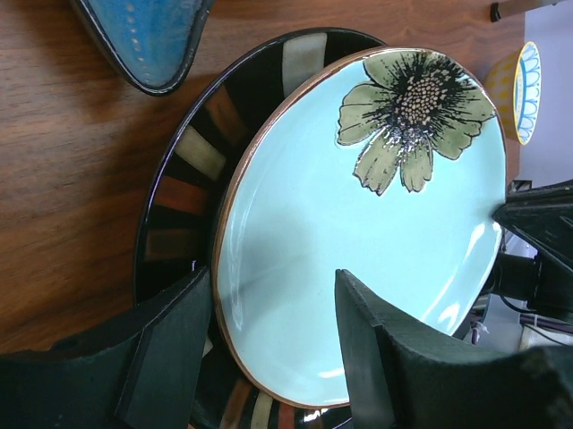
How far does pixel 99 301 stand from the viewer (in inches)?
6.20

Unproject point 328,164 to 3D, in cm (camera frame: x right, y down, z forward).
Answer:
(1.7, -2.6, 16.9)

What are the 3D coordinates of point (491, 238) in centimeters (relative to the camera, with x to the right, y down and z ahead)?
(13.9, 1.5, 24.1)

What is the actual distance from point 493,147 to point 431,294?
0.344 feet

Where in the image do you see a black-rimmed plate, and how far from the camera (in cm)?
[192,170], 13.2 cm

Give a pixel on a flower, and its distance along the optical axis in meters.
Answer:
(383, 161), 0.189 meters

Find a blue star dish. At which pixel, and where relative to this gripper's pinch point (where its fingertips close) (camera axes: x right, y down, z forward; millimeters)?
(148, 36), offset (-48, -95, -15)

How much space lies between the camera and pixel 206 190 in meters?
0.139

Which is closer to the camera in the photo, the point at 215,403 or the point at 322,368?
the point at 215,403

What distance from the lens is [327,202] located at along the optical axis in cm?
17.8

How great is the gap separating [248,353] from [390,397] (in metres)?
0.102

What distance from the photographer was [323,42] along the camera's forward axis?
0.519 feet

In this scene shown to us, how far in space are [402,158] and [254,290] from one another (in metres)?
0.109

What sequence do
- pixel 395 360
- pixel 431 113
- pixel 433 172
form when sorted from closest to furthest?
pixel 395 360, pixel 431 113, pixel 433 172

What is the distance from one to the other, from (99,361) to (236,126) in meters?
0.103

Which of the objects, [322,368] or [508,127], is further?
[508,127]

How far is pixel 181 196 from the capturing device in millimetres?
131

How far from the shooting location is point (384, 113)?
0.174 metres

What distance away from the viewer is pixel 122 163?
158 mm

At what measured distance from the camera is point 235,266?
0.482 ft
